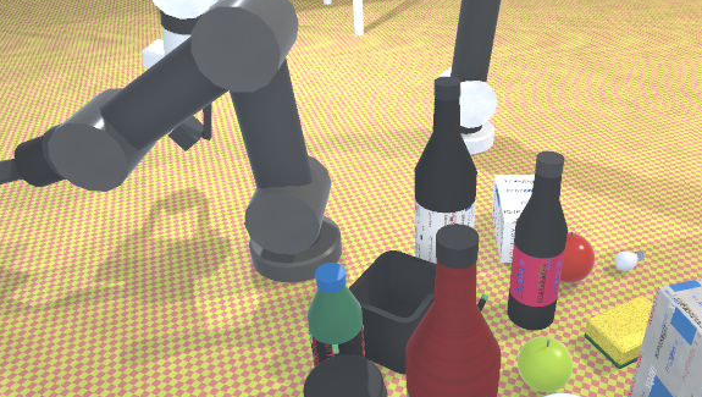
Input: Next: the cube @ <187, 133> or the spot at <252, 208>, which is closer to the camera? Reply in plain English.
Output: The spot at <252, 208> is closer.
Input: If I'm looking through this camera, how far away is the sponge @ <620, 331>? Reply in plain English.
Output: Maybe 67.7 cm.
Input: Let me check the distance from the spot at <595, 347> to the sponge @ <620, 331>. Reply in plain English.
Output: Estimated: 3.9 cm.
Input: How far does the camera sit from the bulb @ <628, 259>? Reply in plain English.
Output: The depth is 79.0 cm.
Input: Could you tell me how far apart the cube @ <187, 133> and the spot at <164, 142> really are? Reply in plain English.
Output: 23.9 cm
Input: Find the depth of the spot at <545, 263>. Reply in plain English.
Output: Approximately 67.1 cm.
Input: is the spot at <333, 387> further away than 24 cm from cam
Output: yes
